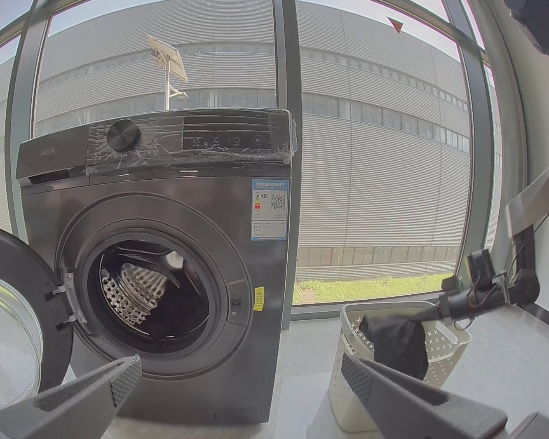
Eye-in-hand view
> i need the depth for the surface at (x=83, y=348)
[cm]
33.7 centimeters from the camera.
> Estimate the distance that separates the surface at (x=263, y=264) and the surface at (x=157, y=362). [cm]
Looks like 36.2 centimeters.
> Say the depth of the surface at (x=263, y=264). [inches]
Estimated at 15.8 inches.
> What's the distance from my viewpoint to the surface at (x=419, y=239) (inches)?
Its depth is about 49.3 inches.
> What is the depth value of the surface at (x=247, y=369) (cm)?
That's 43.3 centimeters.
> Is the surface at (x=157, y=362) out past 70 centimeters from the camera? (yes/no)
No
